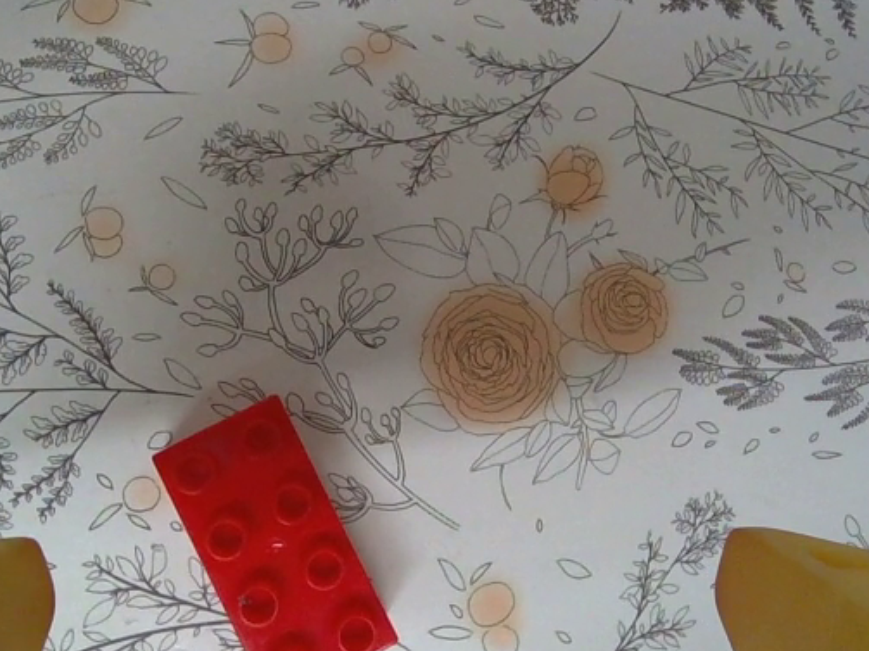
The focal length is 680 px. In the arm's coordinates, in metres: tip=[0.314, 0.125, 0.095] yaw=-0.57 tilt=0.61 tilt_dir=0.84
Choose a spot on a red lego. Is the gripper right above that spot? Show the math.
Red lego: at (291, 582)
Going straight down, the gripper lands at: (347, 503)
Error right in the image ≈ -0.014 m
Error up in the image ≈ -0.015 m
Image right, in the arm's axes = (cos(yaw), sin(yaw)) = (cos(-0.57), sin(-0.57)) = (0.842, -0.540)
Image up, in the arm's axes = (-sin(yaw), cos(yaw)) = (0.540, 0.842)
Move = error right × image right + error up × image up = -0.014 × (0.842, -0.540) + (-0.015) × (0.540, 0.842) = (-0.020, -0.005) m
New position = tip + move = (0.314, 0.125) + (-0.020, -0.005) = (0.294, 0.120) m
Distance to move = √((-0.020)² + (-0.005)²) = 0.021 m
Lined up (within 0.02 m)? 0.021 ≥ 0.02, so no
